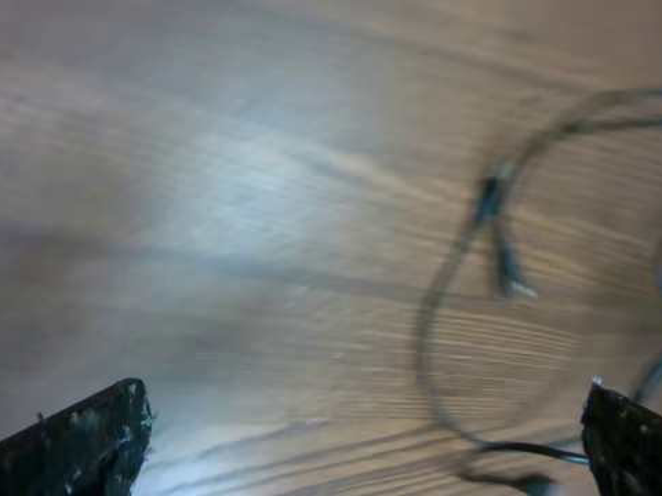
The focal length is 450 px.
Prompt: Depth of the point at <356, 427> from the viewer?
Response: approx. 0.282 meters

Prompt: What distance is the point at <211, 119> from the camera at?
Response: approx. 0.237 meters

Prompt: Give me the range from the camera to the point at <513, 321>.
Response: approx. 0.323 meters

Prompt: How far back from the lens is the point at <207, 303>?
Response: approx. 0.243 meters

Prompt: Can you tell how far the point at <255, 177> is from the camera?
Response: approx. 0.248 meters

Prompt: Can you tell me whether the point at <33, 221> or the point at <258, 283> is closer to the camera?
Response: the point at <33, 221>

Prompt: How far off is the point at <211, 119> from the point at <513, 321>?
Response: approx. 0.247 meters

